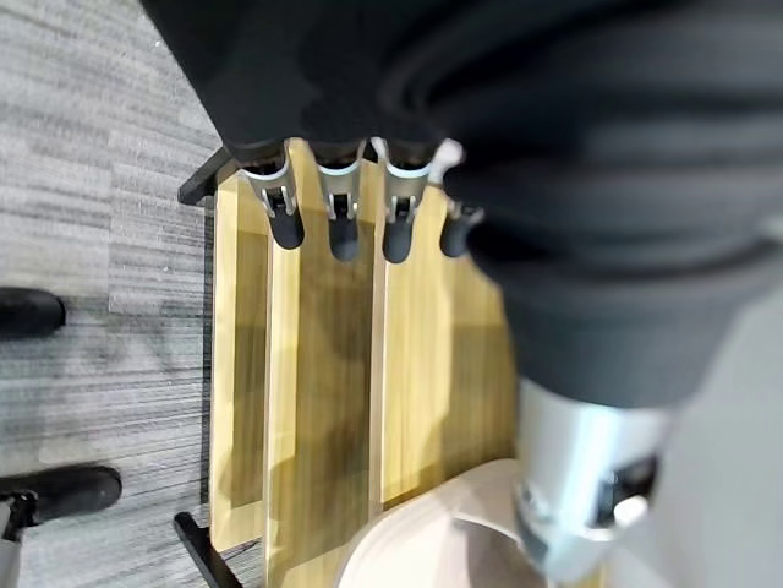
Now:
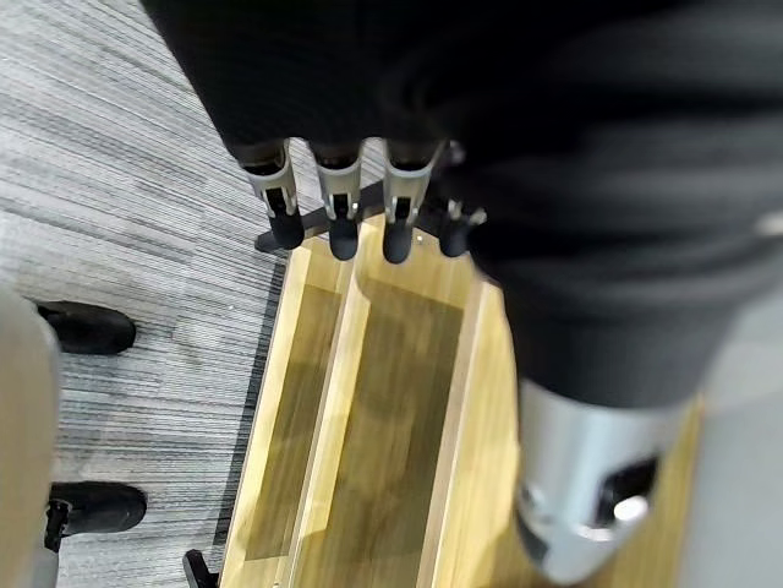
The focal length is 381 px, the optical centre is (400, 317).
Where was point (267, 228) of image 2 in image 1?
[188, 180]
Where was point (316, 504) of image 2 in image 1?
[280, 434]
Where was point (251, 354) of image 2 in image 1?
[198, 315]
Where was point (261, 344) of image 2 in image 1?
[206, 304]
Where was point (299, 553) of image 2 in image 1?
[271, 483]
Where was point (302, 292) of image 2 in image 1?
[236, 240]
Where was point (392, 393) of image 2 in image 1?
[342, 322]
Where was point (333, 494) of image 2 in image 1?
[295, 421]
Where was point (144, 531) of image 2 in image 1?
[126, 504]
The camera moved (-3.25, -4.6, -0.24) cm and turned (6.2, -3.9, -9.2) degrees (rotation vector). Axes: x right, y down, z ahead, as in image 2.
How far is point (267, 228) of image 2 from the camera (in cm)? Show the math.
Match in image 1: (188, 180)
Lens distortion: small
Corrected for the turn = (188, 180) rotated by (-6.2, 3.9, 9.2) degrees = (247, 201)
Shift in y = 201 - 228 = -27 px
Pixels from centre = 201 - 317 = -116 px
Depth = (focal length · move down - pixels from centre · move ahead) / shift = (381 · (-4.6) - (-116) · (-0.24)) / (-27) = (-1752.6 - 27.84) / (-27) = -1780.44 / (-27) = 65.9 cm
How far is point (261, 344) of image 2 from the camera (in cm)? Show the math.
Match in image 1: (206, 304)
Lens distortion: small
Corrected for the turn = (206, 304) rotated by (-6.2, 3.9, 9.2) degrees = (239, 317)
Shift in y = 317 - 344 = -27 px
Pixels from centre = 317 - 317 = 0 px
Depth = (focal length · move down - pixels from centre · move ahead) / shift = (381 · (-4.6) - 0 · (-0.24)) / (-27) = (-1752.6 - 0) / (-27) = -1752.6 / (-27) = 64.9 cm
